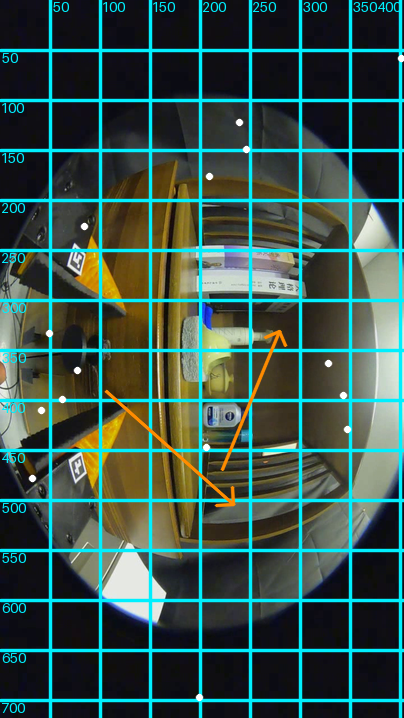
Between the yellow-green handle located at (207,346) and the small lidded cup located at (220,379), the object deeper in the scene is the small lidded cup.
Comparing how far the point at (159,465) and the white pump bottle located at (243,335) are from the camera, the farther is the white pump bottle located at (243,335).
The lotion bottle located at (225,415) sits 16.6 inches from the camera.
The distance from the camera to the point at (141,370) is 5.5 inches.
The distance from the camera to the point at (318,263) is 12.4 inches.
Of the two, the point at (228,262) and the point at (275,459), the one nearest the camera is the point at (228,262).
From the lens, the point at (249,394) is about 20.0 inches away.
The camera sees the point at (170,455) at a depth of 6.7 inches.
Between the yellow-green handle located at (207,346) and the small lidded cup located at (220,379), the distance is 9.7 inches.
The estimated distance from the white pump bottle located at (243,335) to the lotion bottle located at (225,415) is 7.6 inches.
